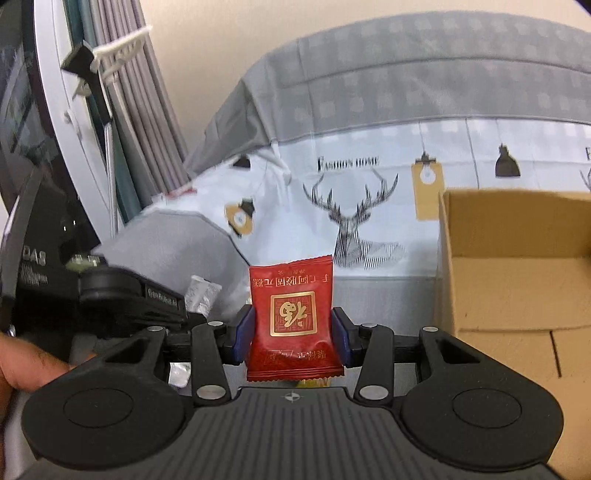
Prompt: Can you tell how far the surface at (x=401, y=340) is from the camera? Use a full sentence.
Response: Seen from the camera, the surface at (x=401, y=340) lies at a depth of 8.8 centimetres.

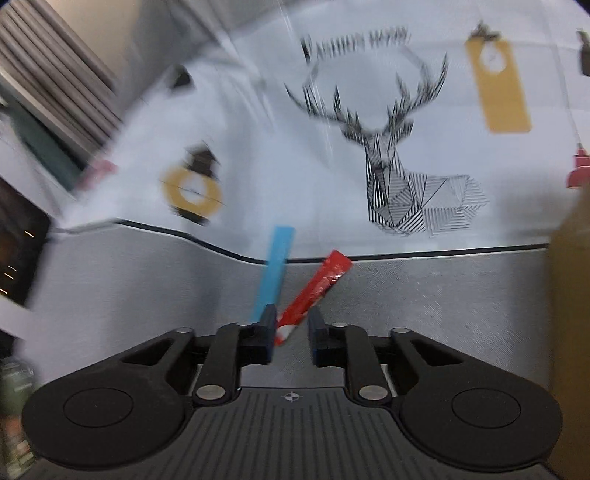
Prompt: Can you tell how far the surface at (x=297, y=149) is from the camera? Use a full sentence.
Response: Seen from the camera, the surface at (x=297, y=149) lies at a depth of 31.6 centimetres.

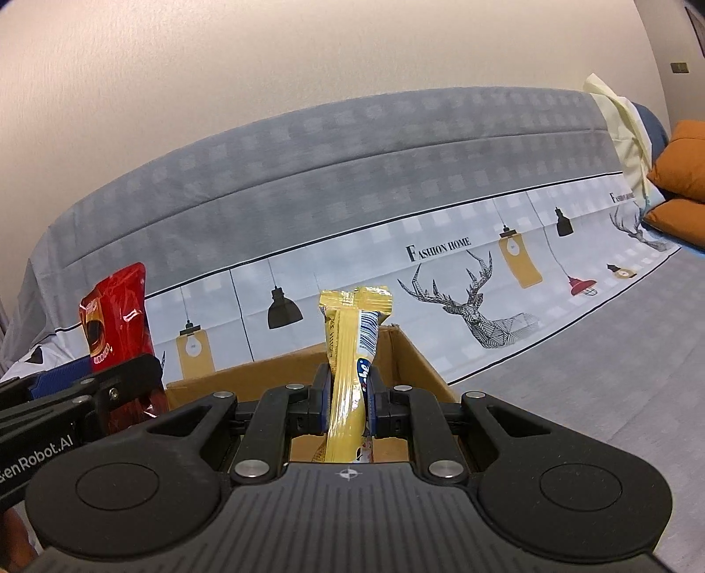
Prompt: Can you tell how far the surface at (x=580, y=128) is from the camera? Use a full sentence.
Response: Seen from the camera, the surface at (x=580, y=128) lies at a depth of 62.4 centimetres.

